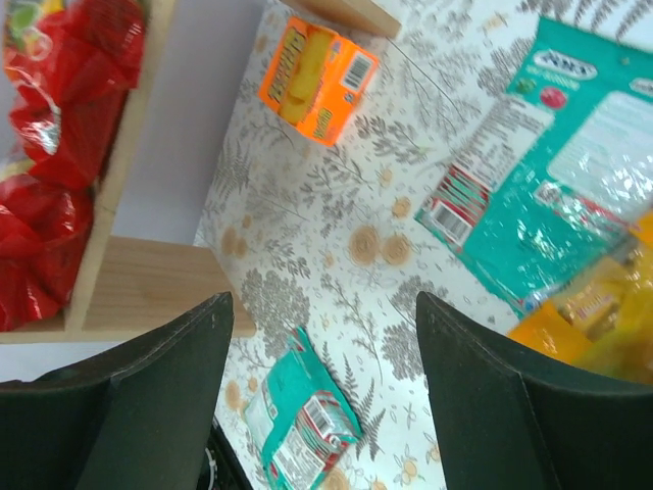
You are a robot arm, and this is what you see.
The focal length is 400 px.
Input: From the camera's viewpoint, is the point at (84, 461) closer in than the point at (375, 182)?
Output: yes
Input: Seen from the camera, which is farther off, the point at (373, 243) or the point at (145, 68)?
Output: The farther one is the point at (373, 243).
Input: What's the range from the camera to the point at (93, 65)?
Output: 25.7 cm or so.
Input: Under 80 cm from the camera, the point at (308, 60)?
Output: yes
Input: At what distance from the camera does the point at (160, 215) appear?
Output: Approximately 67.1 cm.
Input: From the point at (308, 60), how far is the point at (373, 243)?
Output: About 21.6 cm apart.
